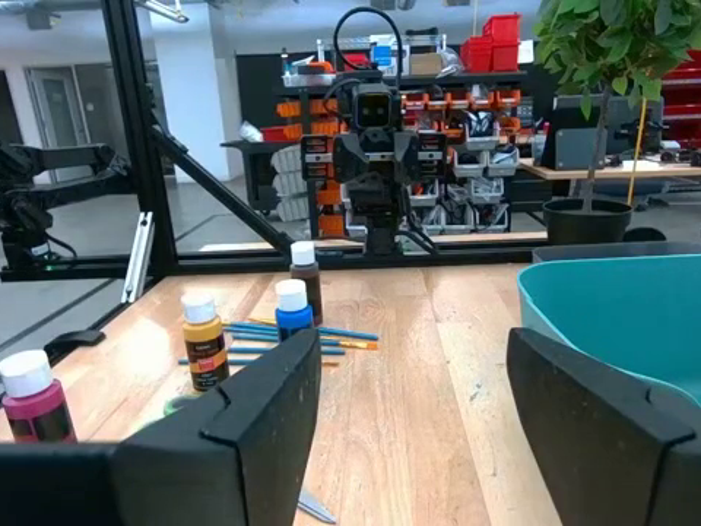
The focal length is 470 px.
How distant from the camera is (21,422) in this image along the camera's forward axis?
266 mm

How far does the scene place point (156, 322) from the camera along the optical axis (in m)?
0.597

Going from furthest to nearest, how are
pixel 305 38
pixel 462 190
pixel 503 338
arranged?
pixel 305 38 > pixel 462 190 > pixel 503 338

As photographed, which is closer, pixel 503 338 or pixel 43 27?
pixel 503 338

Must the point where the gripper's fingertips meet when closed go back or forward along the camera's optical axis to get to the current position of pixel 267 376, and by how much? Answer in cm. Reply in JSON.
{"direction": "back", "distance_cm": 3.0}

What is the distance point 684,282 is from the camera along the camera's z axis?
1.162 ft

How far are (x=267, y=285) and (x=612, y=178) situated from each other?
2.135m

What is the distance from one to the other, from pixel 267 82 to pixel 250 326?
328.6cm

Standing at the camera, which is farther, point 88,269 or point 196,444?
point 88,269

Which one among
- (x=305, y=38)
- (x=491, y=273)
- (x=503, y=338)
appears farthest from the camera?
(x=305, y=38)

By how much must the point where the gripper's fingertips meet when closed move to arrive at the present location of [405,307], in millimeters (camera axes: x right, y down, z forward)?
(56, 37, 491)

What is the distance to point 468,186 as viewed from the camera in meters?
2.301

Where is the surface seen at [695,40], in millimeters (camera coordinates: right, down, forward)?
(405, -261, 538)

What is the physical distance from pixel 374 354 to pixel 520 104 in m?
2.089

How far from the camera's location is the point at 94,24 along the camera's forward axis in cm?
471.3

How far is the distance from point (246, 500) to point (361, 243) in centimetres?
75.9

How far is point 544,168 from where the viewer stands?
221.9 centimetres

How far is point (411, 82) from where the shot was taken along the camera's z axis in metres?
2.227

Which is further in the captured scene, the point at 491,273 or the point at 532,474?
the point at 491,273

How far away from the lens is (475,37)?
2.222 m

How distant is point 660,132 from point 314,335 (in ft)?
10.592

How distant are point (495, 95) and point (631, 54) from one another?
171.9 centimetres

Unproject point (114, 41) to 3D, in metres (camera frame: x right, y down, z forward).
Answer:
(-0.322, -0.302, 0.656)

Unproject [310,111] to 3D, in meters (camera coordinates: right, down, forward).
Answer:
(-0.209, -0.795, 2.507)

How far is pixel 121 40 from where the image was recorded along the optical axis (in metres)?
0.654

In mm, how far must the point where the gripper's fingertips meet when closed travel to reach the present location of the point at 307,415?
30

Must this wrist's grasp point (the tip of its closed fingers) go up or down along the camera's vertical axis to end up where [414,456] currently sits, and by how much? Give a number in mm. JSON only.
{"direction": "down", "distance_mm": 123}
